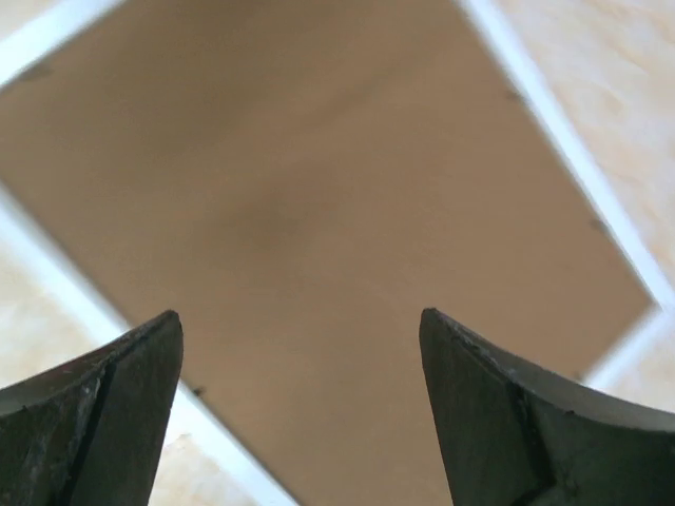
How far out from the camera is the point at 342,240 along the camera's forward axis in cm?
32.8

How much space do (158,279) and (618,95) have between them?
39.0cm

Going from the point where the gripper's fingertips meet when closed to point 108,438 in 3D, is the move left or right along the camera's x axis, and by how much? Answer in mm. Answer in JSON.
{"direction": "left", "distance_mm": 34}

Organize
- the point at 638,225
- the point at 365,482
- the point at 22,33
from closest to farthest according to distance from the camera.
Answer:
the point at 22,33 → the point at 365,482 → the point at 638,225

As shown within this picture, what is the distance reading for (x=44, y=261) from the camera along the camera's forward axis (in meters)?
0.28

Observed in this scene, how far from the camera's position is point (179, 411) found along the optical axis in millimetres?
302

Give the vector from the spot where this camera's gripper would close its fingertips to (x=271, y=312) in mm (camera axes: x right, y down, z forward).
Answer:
(-34, 20, 169)

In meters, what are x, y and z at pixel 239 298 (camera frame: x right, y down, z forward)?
(-0.067, 0.032, 0.310)

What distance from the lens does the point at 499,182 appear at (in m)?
0.36

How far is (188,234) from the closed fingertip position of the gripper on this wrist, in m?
0.18

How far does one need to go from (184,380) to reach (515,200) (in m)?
0.28

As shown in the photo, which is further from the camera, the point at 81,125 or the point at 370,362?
the point at 370,362

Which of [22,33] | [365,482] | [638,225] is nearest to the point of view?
[22,33]

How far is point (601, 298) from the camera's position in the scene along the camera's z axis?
0.39 meters

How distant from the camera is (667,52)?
1.301 ft

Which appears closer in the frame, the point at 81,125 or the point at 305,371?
the point at 81,125

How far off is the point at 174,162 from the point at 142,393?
21.6 cm

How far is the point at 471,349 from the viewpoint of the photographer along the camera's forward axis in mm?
109

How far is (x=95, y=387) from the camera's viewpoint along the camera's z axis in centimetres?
8.4

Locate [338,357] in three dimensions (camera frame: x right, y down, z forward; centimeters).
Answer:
(0.0, 7.6, 33.2)

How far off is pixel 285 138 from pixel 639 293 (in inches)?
13.00

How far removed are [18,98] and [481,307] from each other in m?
0.35

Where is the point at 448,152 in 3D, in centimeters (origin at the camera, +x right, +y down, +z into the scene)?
(8.3, -7.5, 34.6)

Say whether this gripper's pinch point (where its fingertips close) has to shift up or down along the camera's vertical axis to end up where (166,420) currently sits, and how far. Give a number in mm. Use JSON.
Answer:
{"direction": "down", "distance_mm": 26}

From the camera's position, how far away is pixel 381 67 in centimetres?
32.8

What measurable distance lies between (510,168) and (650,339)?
0.20 metres
